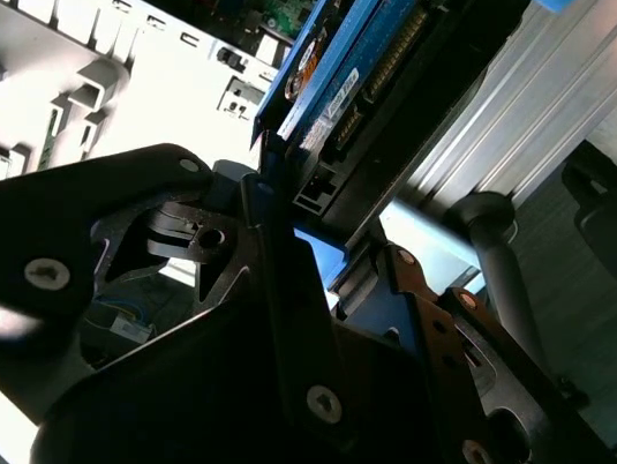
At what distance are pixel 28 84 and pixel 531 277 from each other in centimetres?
162.2

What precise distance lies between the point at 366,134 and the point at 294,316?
0.061m

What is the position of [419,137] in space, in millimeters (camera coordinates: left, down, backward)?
(-29, -25, -122)

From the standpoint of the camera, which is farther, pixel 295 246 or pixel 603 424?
pixel 603 424

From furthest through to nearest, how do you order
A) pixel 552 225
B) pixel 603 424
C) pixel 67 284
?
pixel 603 424, pixel 552 225, pixel 67 284

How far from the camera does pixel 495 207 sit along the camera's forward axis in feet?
1.739

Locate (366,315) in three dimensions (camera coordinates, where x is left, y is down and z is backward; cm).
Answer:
(-1.5, 2.2, -12.3)

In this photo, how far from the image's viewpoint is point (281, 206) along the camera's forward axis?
0.111 m

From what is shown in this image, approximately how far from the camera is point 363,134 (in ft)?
0.402

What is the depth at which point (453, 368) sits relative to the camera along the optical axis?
0.092 meters

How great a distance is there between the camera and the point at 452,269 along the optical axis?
21.78 inches

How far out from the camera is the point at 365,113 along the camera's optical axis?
0.119 meters

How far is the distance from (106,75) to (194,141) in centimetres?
11.0

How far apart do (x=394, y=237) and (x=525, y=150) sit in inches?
6.58

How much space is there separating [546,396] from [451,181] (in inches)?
17.36

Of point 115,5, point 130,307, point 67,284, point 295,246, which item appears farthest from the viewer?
point 130,307

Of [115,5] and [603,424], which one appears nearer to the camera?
[115,5]

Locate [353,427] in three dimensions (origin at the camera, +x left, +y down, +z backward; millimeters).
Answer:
(-7, 29, -70)

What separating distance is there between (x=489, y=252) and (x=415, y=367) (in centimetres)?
44.6

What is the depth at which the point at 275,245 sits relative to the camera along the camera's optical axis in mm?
95

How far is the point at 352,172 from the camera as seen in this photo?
12.8 centimetres

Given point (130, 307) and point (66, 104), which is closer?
point (66, 104)

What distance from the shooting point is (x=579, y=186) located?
34.18 inches
